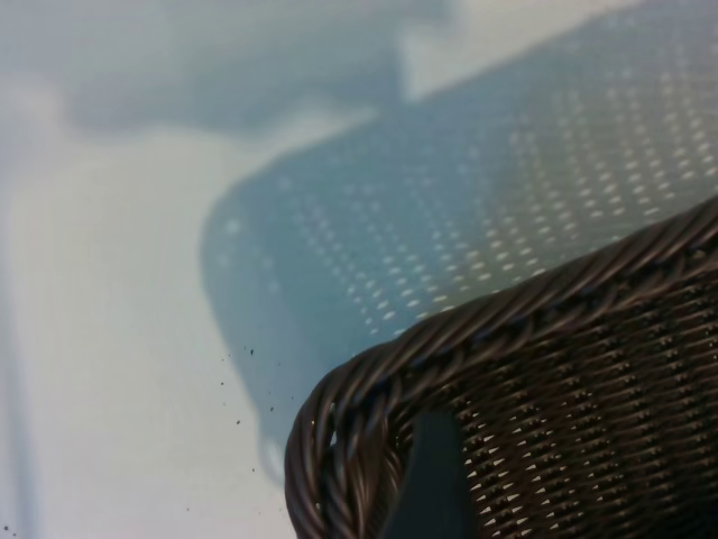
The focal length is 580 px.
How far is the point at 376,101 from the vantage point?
0.203 meters

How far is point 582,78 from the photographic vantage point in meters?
0.205

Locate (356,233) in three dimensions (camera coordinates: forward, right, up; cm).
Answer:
(21.0, -0.4, 0.8)

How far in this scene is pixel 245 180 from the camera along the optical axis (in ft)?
0.677

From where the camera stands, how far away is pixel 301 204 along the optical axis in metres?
0.208

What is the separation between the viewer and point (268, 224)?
20.9cm

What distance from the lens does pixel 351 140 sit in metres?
0.205

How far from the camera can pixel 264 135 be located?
204mm

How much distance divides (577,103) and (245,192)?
0.400ft

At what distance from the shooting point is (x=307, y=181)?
8.14 inches

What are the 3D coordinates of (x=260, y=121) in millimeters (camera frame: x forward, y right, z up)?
(204, -37, 47)

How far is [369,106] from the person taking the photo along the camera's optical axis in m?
0.204

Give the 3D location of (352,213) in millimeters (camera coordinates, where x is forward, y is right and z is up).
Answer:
(209, -5, 15)

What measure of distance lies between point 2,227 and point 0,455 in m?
0.086
